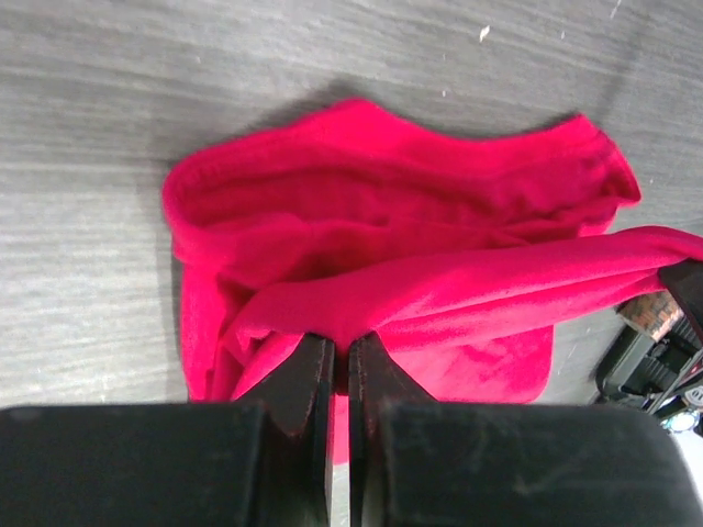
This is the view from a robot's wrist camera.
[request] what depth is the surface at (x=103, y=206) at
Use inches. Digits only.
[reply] 6.2
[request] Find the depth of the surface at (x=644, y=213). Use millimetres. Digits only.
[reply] 357
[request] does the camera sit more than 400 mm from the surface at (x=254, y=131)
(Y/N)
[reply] N
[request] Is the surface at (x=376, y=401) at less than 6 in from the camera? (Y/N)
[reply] Y
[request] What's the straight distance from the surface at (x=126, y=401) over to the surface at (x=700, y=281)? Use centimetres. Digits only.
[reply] 28.0
